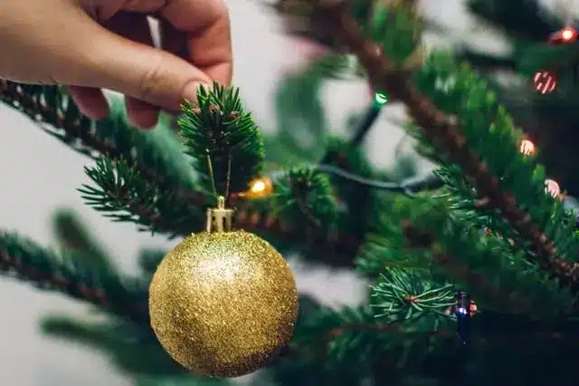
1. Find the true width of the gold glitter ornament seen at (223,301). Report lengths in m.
Maybe 0.057 metres.
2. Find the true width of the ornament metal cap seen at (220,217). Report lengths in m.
Maybe 0.011 metres.
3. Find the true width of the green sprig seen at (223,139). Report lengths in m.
Maybe 0.030 metres.
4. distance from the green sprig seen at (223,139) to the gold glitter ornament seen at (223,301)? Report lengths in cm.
~6.4 centimetres
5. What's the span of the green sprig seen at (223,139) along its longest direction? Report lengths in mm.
I make the green sprig seen at (223,139) about 44 millimetres.
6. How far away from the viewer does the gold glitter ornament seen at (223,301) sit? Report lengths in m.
The camera is 0.362 metres from the gold glitter ornament seen at (223,301).
